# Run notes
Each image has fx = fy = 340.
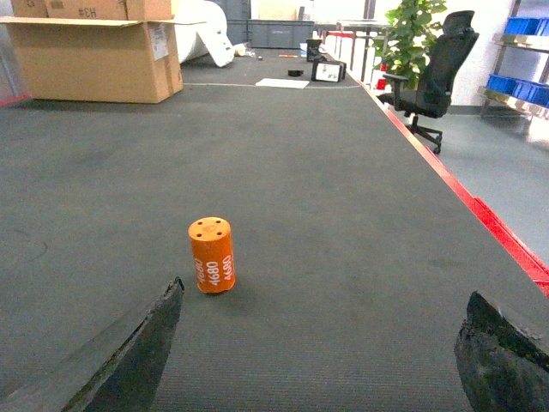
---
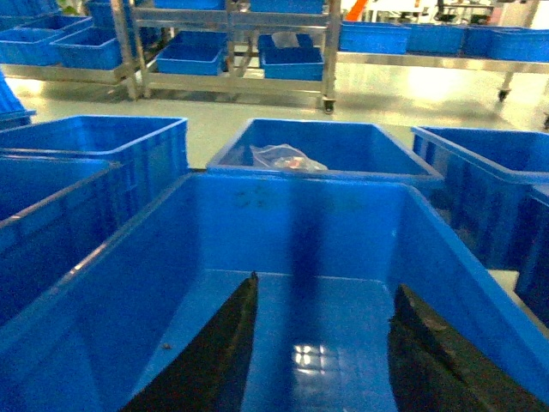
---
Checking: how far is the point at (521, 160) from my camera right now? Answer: around 899 millimeters
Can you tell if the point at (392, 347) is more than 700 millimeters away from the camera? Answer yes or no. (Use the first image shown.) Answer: no
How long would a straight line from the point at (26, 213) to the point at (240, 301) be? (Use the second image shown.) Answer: around 361 millimeters
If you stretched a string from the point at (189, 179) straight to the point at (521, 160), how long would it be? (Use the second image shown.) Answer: around 872 millimeters
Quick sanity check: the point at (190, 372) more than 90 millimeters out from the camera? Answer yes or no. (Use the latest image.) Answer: no
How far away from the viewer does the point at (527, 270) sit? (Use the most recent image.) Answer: around 499 millimeters
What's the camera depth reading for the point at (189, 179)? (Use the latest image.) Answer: around 474 millimeters
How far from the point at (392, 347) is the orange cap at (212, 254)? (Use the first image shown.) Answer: around 207 millimeters
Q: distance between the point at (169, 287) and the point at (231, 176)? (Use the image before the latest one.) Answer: around 601 millimeters
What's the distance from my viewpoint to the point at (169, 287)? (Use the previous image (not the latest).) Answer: around 96 millimeters
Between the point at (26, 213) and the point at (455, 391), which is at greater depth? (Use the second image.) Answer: the point at (26, 213)
